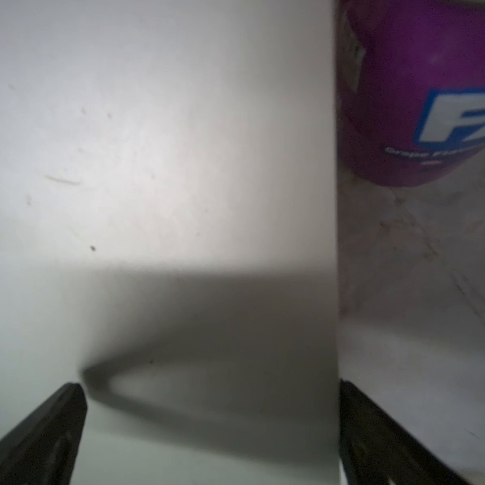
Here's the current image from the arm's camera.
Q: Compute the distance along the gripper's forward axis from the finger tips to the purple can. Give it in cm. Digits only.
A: 0.8
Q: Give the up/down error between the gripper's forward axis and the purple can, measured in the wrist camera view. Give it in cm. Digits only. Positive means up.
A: +9.3
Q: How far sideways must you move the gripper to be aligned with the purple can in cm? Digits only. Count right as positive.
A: +5.3
